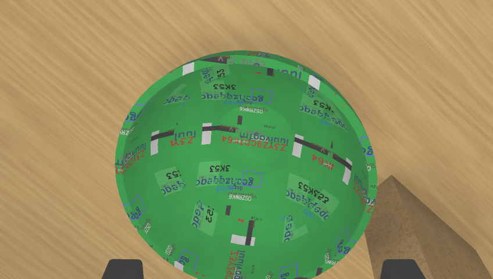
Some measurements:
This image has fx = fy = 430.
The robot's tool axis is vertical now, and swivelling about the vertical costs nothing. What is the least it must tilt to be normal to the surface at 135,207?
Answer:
~89 deg.
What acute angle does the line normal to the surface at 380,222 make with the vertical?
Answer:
~90 deg.
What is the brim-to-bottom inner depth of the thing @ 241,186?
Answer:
~3 in.
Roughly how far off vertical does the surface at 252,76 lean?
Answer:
~49 deg.
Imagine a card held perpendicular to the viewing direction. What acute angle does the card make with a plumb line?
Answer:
~66 deg.
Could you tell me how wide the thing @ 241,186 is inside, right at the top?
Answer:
~6 in.
